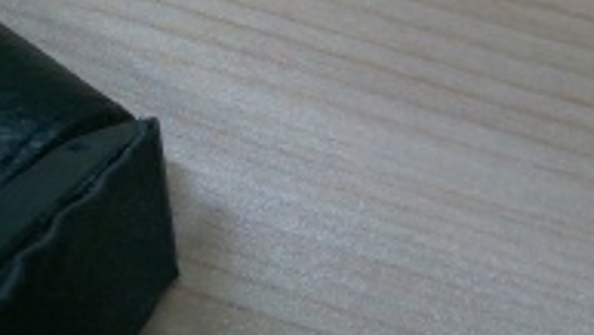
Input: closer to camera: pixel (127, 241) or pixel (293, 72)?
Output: Pixel (127, 241)
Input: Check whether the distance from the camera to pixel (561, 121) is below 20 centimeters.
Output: Yes
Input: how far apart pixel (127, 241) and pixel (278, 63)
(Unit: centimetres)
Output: ~4.4 centimeters
